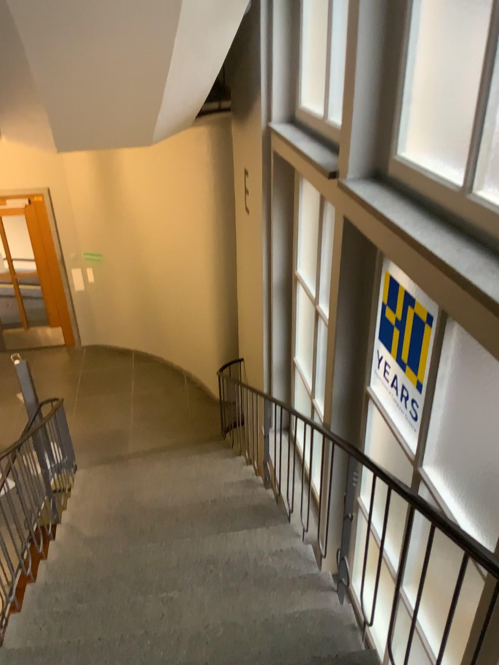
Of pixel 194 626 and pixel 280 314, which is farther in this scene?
pixel 280 314

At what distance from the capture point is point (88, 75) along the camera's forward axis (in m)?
3.17

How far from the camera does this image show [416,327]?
2381 millimetres

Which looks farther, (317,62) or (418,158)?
(317,62)

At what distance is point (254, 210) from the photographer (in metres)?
4.61

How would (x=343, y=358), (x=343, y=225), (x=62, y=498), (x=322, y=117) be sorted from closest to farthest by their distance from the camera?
(x=343, y=225) < (x=343, y=358) < (x=322, y=117) < (x=62, y=498)

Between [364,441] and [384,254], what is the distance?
1.45 meters

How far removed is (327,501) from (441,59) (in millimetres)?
2603

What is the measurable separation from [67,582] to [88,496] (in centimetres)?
151

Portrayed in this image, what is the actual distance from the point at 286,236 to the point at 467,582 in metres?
3.17

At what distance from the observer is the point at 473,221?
6.14 feet

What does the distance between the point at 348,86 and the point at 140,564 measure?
273 centimetres

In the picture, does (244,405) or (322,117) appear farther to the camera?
(244,405)

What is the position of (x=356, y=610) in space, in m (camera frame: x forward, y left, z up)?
(2.50, -0.49, -1.30)

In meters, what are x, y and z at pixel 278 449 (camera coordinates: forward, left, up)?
(4.14, -0.22, -0.93)

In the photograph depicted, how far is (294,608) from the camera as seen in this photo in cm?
261

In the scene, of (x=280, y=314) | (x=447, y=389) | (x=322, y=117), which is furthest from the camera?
(x=280, y=314)

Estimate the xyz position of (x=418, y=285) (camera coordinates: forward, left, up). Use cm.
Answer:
(201, -62, 14)

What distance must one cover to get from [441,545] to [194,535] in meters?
1.97

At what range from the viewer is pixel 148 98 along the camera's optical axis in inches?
143

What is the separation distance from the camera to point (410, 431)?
2.53 metres

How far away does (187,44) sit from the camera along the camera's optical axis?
122 inches

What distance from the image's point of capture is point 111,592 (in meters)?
2.80
